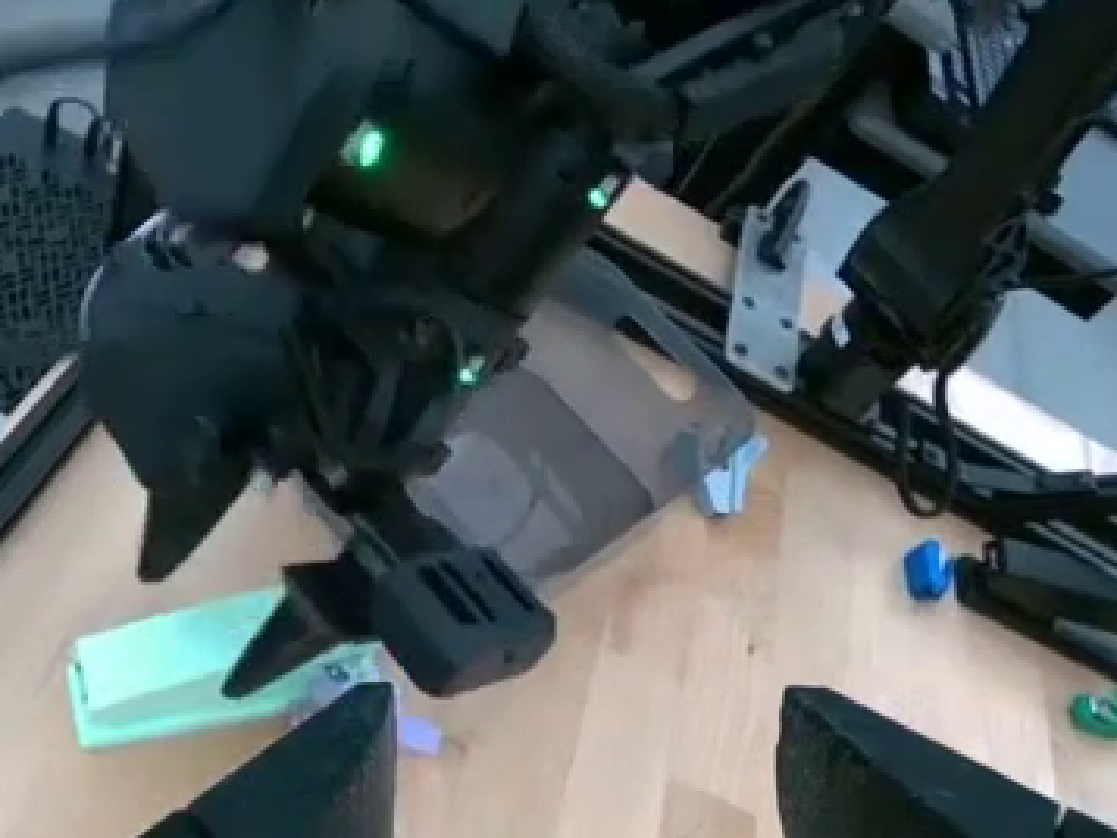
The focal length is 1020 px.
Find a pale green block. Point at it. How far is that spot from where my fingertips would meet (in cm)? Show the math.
Where the fingertips would meet: pixel (580, 716), depth ≈ 11.0 cm
Pale green block: pixel (148, 667), depth ≈ 35.7 cm
Ahead = object depth - fingertip depth = 35.7 - 11.0 = 24.7 cm
Right of the fingertips ≈ -12.9 cm
Down from the fingertips ≈ 2.6 cm
Distance = √(ahead² + right² + down²) = √(24.7² + (-12.9)² + 2.6²) = 28.0 cm
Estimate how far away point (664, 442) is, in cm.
54.5
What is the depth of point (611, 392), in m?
0.553
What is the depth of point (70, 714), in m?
0.373
